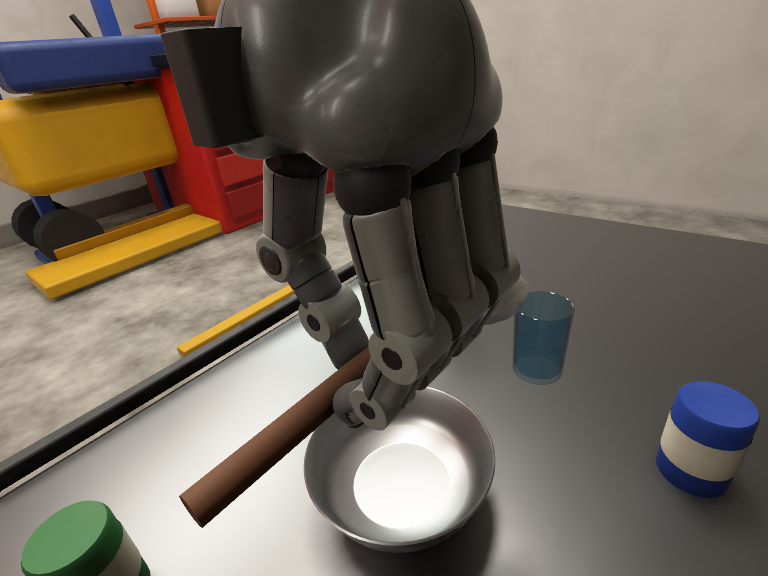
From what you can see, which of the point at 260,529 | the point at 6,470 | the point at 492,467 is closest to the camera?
the point at 492,467

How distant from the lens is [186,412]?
55.5cm

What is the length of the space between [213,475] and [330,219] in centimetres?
352.8

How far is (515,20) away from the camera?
3.274 m

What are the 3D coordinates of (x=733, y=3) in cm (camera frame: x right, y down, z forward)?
(204.7, -166.6, 250.6)

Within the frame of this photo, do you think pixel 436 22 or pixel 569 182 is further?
pixel 569 182

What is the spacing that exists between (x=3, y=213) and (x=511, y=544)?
4.922m

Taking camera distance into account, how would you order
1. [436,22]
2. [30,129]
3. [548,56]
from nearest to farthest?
1. [436,22]
2. [30,129]
3. [548,56]

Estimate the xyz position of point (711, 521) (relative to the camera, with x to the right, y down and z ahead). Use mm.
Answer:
(289, 206, 378)

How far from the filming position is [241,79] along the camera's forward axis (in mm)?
127

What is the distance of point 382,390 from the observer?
174 mm

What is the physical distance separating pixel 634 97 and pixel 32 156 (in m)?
4.049

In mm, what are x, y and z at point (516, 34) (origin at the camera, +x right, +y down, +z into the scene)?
(1025, -1962, 3312)

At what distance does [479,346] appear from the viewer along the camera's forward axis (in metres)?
0.619

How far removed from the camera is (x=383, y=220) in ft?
0.439

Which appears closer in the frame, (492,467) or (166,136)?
(492,467)

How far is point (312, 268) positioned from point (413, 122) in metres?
0.124

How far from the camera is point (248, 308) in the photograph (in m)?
2.336

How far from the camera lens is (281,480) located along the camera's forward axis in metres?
0.454

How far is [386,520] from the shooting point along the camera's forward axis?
0.398 m

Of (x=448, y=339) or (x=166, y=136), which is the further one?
(x=166, y=136)

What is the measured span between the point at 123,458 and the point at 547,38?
12.187 feet

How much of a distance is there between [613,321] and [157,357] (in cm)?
210.1
